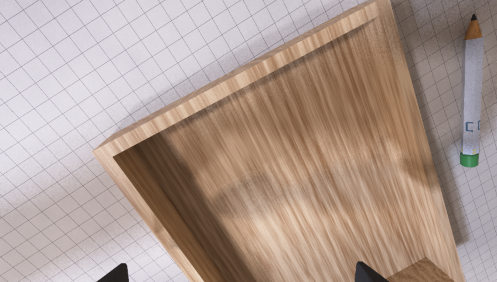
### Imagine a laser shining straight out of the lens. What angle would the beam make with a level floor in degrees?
71°

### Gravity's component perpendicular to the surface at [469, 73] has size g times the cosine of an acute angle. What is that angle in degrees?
60°

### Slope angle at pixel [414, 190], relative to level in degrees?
90°

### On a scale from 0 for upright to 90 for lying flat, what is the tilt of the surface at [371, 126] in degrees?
90°

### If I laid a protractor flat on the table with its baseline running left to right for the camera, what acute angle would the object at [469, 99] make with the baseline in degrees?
77°

